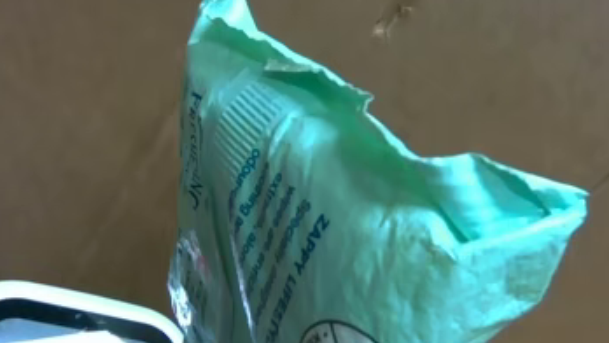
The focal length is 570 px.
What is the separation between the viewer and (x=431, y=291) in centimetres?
6.0

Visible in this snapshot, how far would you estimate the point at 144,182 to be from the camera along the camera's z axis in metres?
0.247

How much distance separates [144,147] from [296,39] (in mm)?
81

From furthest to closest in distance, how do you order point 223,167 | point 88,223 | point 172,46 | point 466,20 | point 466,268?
point 88,223 → point 172,46 → point 466,20 → point 223,167 → point 466,268

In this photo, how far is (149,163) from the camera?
0.794 feet

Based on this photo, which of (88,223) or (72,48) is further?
(88,223)

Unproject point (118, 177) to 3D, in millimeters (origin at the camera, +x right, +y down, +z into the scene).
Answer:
(-80, 3, 249)

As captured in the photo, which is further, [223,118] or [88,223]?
[88,223]

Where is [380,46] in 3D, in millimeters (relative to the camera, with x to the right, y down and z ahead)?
(27, -43, 197)

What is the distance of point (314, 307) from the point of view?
66 millimetres

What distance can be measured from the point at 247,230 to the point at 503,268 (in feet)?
0.112

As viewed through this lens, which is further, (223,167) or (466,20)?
(466,20)

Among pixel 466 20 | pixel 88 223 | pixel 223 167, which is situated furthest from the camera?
pixel 88 223

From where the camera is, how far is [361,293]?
62mm

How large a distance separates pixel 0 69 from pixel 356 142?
216mm

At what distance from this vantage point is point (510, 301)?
0.203 ft

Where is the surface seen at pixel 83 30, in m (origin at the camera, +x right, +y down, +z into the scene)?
(-0.083, -0.053, 0.222)

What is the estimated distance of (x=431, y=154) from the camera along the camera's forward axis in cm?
20.9

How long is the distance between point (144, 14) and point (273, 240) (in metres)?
0.164

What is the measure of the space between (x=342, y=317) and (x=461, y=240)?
1.6 centimetres

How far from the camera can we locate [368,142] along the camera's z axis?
69 mm

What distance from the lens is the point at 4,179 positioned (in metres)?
0.263
